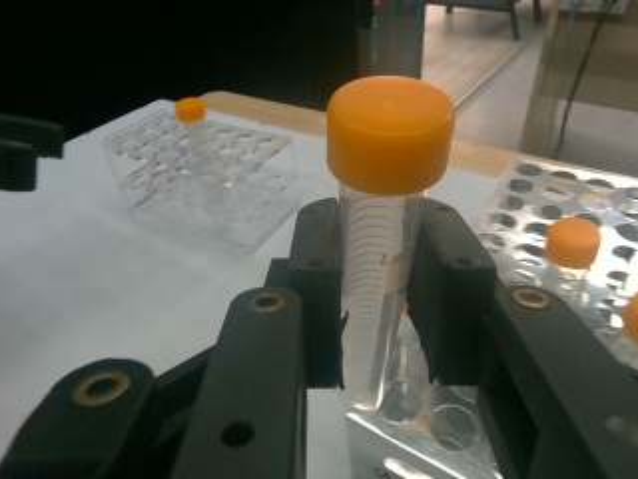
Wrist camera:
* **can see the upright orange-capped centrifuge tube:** True.
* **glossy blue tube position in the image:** Not found.
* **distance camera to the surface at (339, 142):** 0.064 metres.
